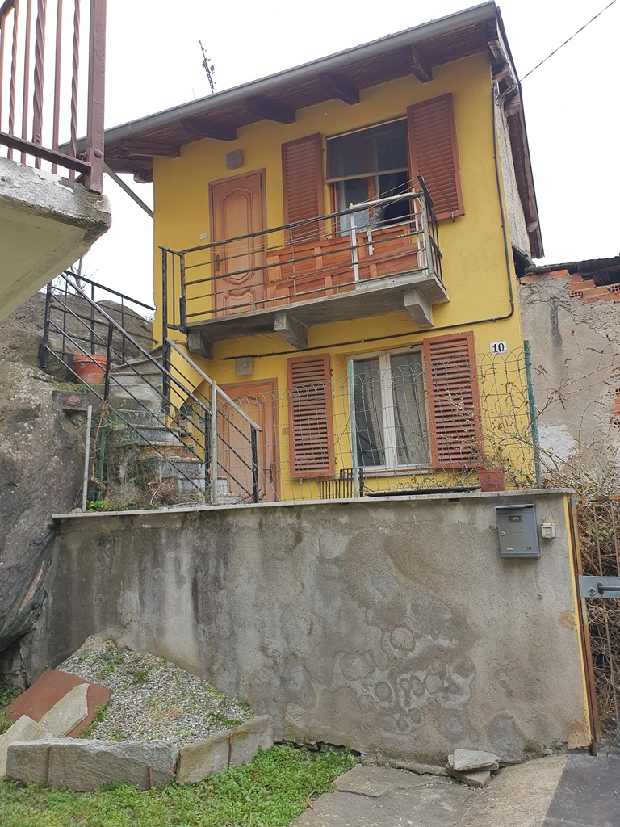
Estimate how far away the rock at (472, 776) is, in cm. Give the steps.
Endpoints: (447, 772), (492, 777)
Physical size ≈ 28.8 cm
Apparent size = sqrt((492 - 447)^2 + (777 - 772)^2) = 45 px
Focal length ≈ 620 px
Depth = focal length * physical size / apparent size = 620 * 28.8 / 45 = 396.8 cm
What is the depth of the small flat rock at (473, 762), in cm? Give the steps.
Endpoints: (447, 760), (500, 760)
Physical size ≈ 33.4 cm
Apparent size = 500 - 447 = 53 px
Depth = focal length * physical size / apparent size = 620 * 33.4 / 53 = 390.7 cm
